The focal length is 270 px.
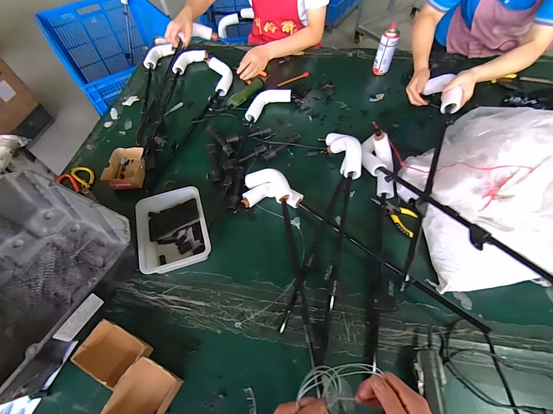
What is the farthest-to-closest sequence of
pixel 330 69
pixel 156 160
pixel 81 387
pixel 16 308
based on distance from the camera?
pixel 330 69 → pixel 156 160 → pixel 16 308 → pixel 81 387

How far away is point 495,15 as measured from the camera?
37.75 inches

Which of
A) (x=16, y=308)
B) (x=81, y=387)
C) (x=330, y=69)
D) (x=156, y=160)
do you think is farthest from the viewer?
(x=330, y=69)

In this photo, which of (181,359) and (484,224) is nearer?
(181,359)

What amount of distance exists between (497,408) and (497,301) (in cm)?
26.1

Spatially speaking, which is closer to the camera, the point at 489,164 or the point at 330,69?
the point at 489,164

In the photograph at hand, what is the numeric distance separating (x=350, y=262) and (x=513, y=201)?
1.321ft

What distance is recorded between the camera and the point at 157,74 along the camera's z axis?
1220 millimetres

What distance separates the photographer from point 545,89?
43.64 inches

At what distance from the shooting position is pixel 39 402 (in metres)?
0.577

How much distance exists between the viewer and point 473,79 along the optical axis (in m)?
0.789

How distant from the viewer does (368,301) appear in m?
0.664

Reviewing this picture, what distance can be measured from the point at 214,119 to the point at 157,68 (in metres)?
0.448

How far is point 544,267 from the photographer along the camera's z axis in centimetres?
63.5

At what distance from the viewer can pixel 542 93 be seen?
1.106 meters

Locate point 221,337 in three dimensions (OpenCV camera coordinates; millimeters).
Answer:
(-132, 310, 641)

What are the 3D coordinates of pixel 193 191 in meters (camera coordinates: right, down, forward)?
(-0.246, -0.046, 0.799)

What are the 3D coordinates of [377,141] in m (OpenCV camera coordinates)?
(0.304, -0.199, 0.827)

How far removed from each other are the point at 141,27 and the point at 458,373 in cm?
282.7

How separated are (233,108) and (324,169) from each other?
44.3 cm

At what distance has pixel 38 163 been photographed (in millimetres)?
1400

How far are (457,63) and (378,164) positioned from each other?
87.2 centimetres

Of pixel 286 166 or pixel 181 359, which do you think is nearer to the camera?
pixel 181 359
